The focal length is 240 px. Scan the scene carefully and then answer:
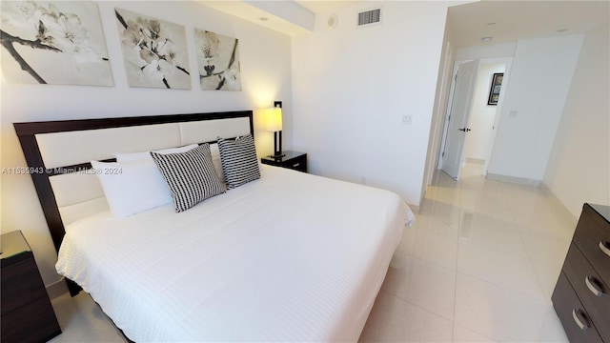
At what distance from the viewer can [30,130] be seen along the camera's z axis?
1465 mm

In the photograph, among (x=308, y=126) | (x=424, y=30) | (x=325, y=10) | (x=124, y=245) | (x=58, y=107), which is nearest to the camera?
(x=124, y=245)

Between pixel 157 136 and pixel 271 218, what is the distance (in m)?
1.26

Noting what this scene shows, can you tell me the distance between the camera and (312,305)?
96 centimetres

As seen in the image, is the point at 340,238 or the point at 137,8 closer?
the point at 340,238

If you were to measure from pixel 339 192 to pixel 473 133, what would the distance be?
484 centimetres

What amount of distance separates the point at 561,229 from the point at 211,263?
371cm

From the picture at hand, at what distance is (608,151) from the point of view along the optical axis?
8.13 ft

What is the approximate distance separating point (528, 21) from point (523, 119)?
172 cm

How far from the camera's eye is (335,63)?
3201 millimetres

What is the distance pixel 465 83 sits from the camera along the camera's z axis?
4.08 meters

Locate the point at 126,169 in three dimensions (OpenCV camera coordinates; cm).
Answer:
(-122, -2, 167)

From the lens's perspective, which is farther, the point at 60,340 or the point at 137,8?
the point at 137,8

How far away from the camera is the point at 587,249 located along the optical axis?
140 centimetres

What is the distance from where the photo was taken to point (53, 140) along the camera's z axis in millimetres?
1550

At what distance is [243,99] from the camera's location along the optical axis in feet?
9.65

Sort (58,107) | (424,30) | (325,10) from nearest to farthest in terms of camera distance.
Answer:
(58,107), (424,30), (325,10)

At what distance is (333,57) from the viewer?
320 centimetres

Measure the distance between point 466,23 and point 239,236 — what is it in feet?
11.3

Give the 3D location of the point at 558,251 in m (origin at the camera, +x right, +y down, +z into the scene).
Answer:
(2.44, 0.77, 2.35)

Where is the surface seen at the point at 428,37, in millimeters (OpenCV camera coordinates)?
(1290, -1400, 2547)

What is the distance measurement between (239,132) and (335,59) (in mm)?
1580

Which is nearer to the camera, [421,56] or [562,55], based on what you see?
[421,56]
